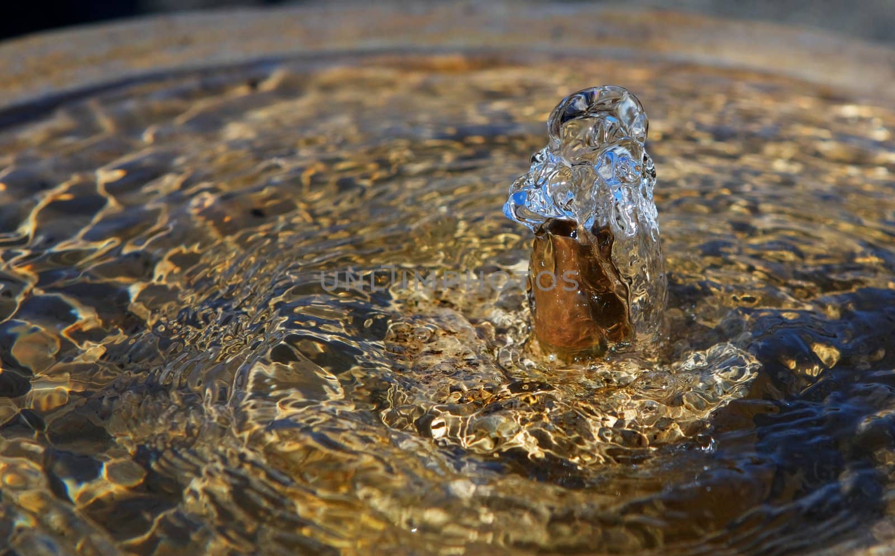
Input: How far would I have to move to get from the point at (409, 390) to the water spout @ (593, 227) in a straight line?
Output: 8 centimeters
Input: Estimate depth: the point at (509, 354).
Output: 49 centimeters
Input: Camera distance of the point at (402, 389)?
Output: 47 centimeters
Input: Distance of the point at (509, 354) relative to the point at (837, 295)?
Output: 13 centimeters
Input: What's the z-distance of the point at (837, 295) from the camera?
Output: 53 centimeters
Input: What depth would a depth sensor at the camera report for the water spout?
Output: 48 centimeters
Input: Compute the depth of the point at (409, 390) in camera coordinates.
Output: 47 centimeters
